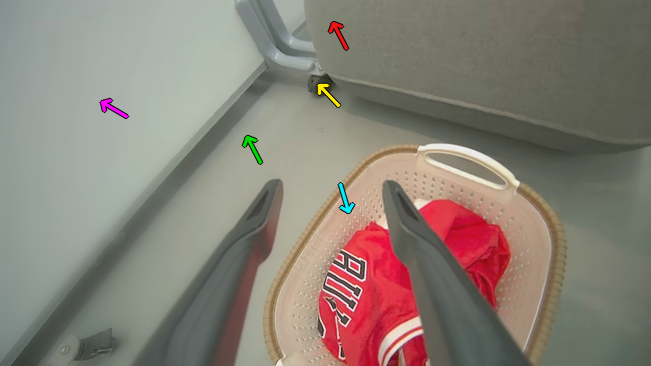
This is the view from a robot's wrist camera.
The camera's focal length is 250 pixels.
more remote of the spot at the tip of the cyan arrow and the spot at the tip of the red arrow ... spot at the tip of the red arrow
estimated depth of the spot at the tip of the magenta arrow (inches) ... 17
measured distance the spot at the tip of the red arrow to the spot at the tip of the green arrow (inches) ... 14
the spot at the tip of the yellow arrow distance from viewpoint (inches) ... 25
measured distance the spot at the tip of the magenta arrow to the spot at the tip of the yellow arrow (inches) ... 18
